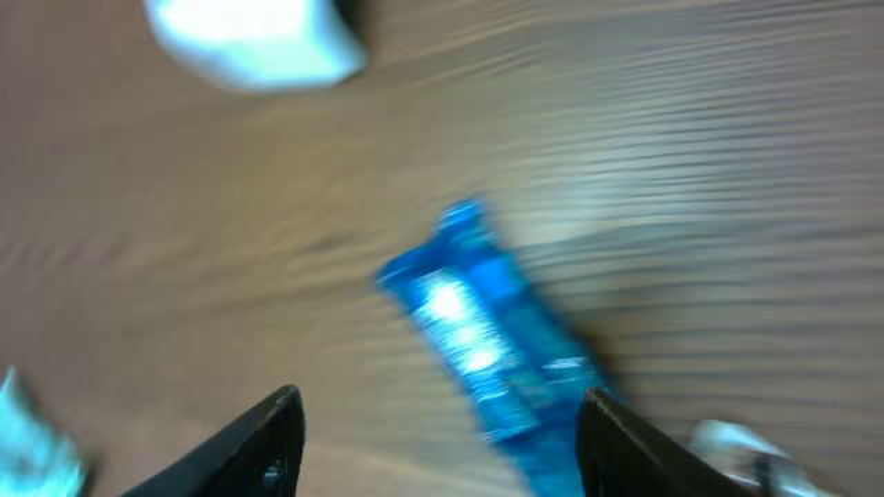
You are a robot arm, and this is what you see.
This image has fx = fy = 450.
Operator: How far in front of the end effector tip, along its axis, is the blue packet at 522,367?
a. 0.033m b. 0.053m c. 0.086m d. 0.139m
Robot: c
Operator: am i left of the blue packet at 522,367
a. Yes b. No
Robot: a
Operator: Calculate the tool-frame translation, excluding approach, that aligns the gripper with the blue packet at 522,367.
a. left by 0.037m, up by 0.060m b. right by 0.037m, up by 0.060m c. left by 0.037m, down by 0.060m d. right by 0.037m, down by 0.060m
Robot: d
